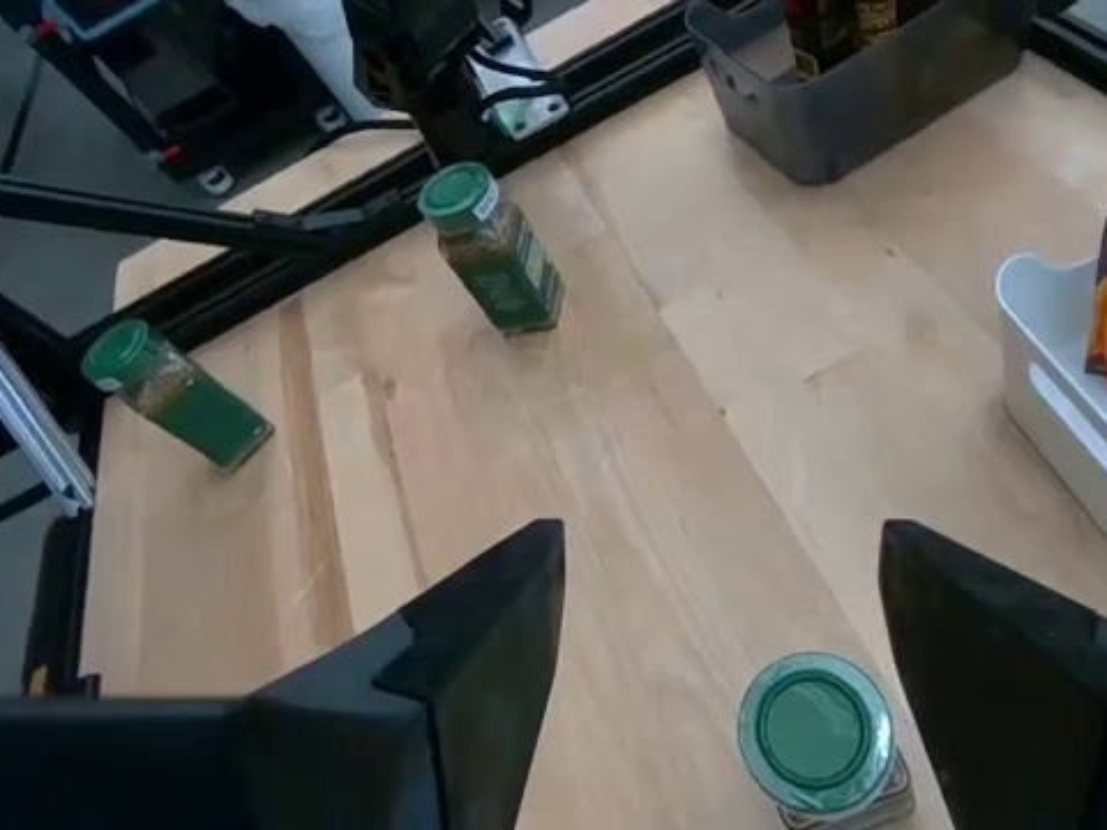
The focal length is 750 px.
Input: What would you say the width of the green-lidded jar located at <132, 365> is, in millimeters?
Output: Width-wise, the green-lidded jar located at <132, 365> comes in at 43 millimeters.
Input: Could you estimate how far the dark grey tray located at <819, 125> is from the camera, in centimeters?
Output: The camera sees the dark grey tray located at <819, 125> at a depth of 43.8 centimeters.
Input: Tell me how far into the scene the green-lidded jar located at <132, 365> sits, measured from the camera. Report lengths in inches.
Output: The distance from the camera to the green-lidded jar located at <132, 365> is 16.9 inches.
